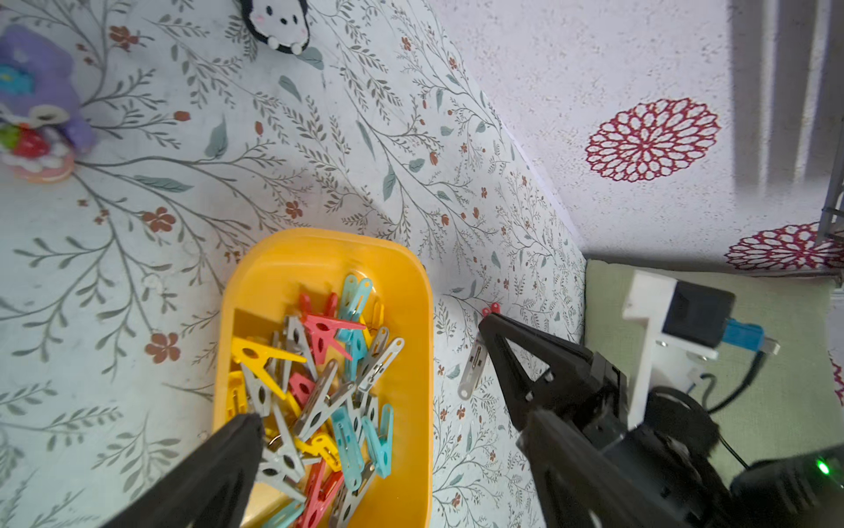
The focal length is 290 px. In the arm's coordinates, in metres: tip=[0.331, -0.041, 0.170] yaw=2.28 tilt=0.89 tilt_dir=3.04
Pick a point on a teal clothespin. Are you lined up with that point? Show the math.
Teal clothespin: at (341, 422)
Spot straight below the gripper: (261, 357)
Error right in the picture ≈ 0.065 m
Error up in the picture ≈ -0.059 m
Picture right, in the arm's axes = (cos(yaw), sin(yaw)) = (cos(2.28), sin(2.28)) = (-0.651, 0.759)
Picture up, in the arm's axes = (-sin(yaw), cos(yaw)) = (-0.759, -0.651)
Move = error right · picture right + error up · picture up = 0.065 · (-0.651, 0.759) + (-0.059) · (-0.759, -0.651) = (0.002, 0.088) m
Target = tip + move = (0.331, -0.041) + (0.002, 0.088) = (0.333, 0.047) m
Length of the move = √(0.002² + 0.088²) = 0.088 m
Lined up (within 0.02 m)? 0.088 ≥ 0.02, so no
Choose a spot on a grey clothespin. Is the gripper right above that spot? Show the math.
Grey clothespin: at (323, 404)
Spot straight below the gripper: (261, 357)
Error right in the picture ≈ 0.046 m
Error up in the picture ≈ -0.040 m
Picture right, in the arm's axes = (cos(yaw), sin(yaw)) = (cos(2.28), sin(2.28)) = (-0.651, 0.759)
Picture up, in the arm's axes = (-sin(yaw), cos(yaw)) = (-0.759, -0.651)
Move = error right · picture right + error up · picture up = 0.046 · (-0.651, 0.759) + (-0.040) · (-0.759, -0.651) = (0.000, 0.061) m
Target = tip + move = (0.331, -0.041) + (0.000, 0.061) = (0.331, 0.020) m
Length of the move = √(0.000² + 0.061²) = 0.061 m
Lined up (within 0.02 m)? 0.061 ≥ 0.02, so no
